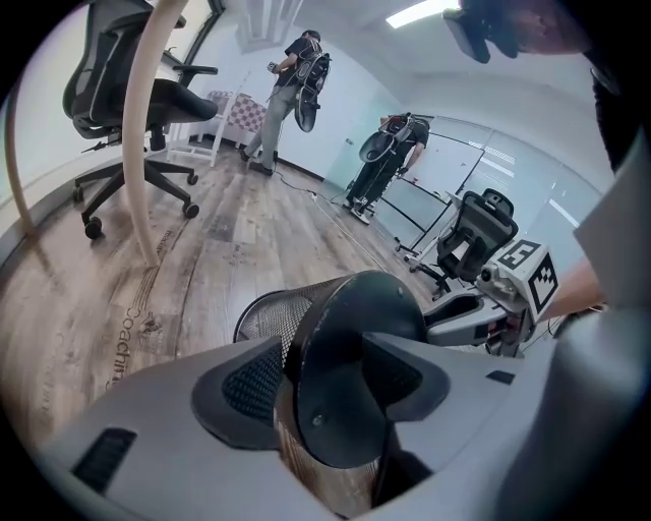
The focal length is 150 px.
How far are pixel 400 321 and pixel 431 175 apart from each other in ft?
7.300

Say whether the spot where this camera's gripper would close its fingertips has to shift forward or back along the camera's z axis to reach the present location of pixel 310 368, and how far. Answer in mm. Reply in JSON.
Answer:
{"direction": "back", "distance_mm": 32}

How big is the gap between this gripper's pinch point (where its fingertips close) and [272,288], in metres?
0.407

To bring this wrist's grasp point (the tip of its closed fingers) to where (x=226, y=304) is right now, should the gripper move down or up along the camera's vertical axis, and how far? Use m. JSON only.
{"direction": "down", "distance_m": 0.057}

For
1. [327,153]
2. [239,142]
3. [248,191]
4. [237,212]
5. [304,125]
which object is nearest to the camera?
[237,212]

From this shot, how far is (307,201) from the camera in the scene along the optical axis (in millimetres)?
1386

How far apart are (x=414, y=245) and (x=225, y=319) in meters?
2.028

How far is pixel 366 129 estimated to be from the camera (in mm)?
2220

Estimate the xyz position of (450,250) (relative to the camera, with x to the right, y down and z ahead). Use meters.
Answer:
(1.060, -0.101, 1.051)

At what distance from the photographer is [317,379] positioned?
0.078m

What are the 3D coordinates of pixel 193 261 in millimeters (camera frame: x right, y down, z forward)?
(-391, -6, 391)

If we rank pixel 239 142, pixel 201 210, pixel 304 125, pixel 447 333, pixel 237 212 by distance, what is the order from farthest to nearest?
pixel 239 142 → pixel 304 125 → pixel 237 212 → pixel 201 210 → pixel 447 333

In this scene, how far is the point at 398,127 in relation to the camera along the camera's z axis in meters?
1.199

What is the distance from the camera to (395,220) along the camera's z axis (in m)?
2.146

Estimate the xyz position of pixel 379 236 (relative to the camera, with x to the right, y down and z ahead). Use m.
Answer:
(0.703, -0.319, 1.773)

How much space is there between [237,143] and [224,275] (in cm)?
281.2

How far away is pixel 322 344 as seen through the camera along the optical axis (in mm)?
85

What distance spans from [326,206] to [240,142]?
2.058m

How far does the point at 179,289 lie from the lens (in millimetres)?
311

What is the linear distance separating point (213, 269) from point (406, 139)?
1953mm

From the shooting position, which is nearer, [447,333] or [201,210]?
[447,333]

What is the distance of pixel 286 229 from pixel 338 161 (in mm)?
2553

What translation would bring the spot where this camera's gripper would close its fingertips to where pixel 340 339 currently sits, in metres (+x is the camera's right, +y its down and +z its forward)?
(0.004, -0.004, -0.018)

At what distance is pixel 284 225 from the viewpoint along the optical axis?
833mm

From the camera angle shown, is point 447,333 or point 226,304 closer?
point 447,333

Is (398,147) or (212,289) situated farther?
(398,147)

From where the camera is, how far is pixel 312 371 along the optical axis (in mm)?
78
